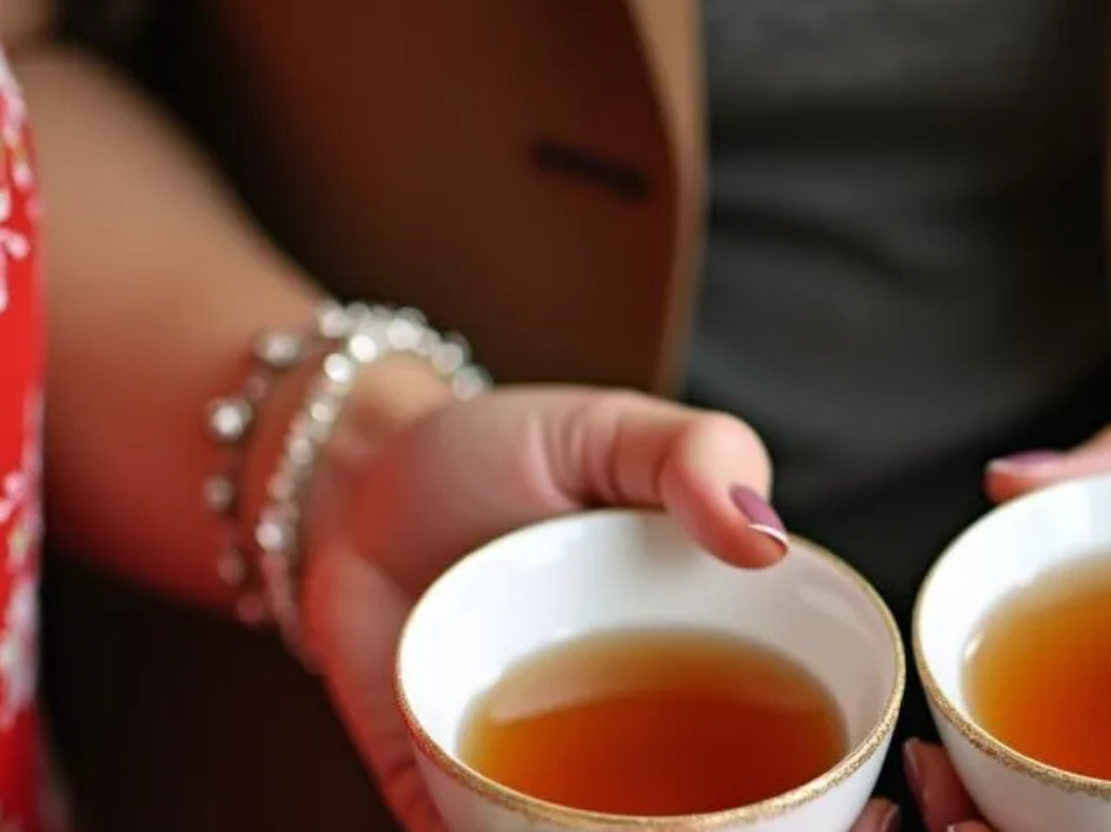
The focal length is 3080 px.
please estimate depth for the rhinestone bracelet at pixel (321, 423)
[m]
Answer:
Around 0.568 m
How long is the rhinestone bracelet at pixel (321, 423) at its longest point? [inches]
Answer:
Around 2.5 in
